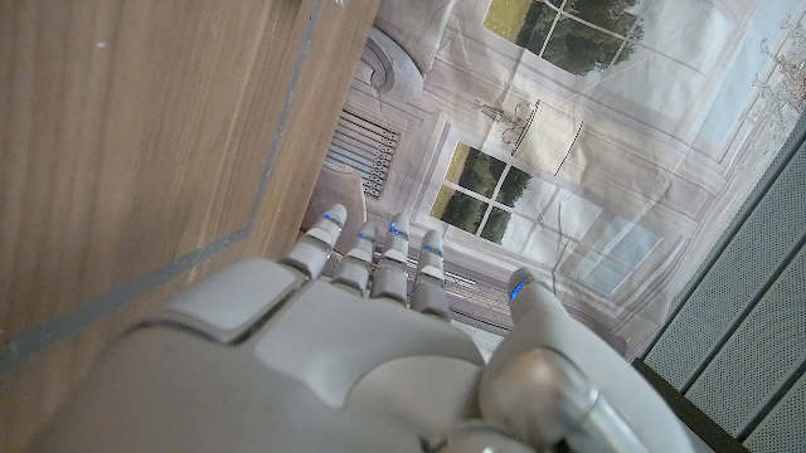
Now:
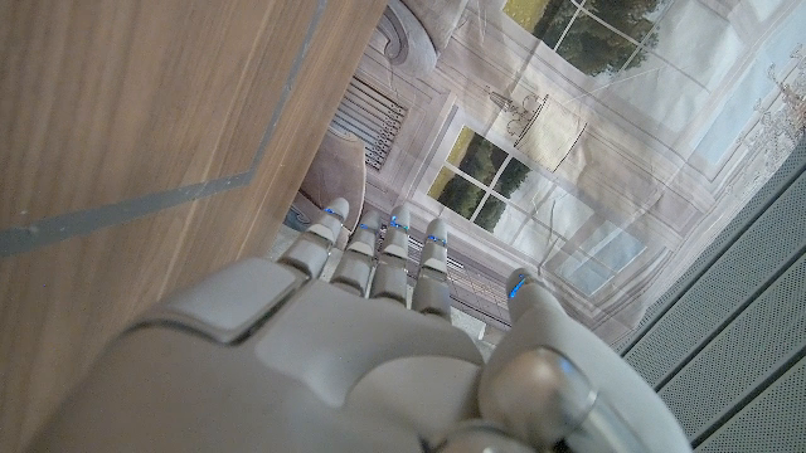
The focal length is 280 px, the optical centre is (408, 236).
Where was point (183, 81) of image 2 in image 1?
[166, 155]
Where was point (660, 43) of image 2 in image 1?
[646, 34]
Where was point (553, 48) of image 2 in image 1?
[538, 54]
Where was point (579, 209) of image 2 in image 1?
[587, 208]
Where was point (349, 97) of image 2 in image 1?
[341, 131]
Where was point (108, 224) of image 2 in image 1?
[100, 316]
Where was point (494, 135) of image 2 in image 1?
[490, 147]
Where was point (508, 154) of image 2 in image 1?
[506, 163]
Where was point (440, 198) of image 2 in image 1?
[443, 216]
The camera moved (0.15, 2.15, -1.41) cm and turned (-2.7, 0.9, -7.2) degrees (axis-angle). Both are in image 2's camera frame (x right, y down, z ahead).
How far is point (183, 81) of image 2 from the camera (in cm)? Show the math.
Same point in image 1: (166, 155)
Lens distortion: small, but non-square pixels can throw off triangulation
Estimated depth ≈ 18.8 cm
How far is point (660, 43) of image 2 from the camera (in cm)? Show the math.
Same point in image 1: (646, 34)
Lens distortion: small, but non-square pixels can throw off triangulation
Estimated depth ≈ 51.0 cm
